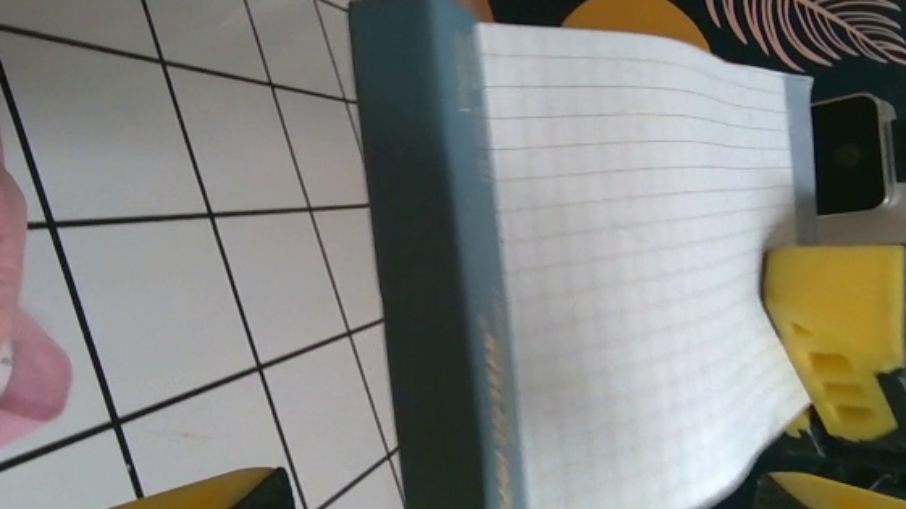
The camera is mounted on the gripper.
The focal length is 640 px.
Prompt: Is the sign of range_to(the dark blue book at 414,47) minus range_to(the grey grid notebook at 640,149) positive or negative?
Response: Negative.

Prompt: From the camera, which is not to the left of the other, the grey grid notebook at 640,149 or the dark blue book at 414,47?
Response: The grey grid notebook.

Prompt: If the grey grid notebook at 640,149 and the dark blue book at 414,47 were swept rightward together in the camera's view, which of the dark blue book at 414,47 or the grey grid notebook at 640,149 would be at the back, liable to be bumped from behind?
Response: The dark blue book.

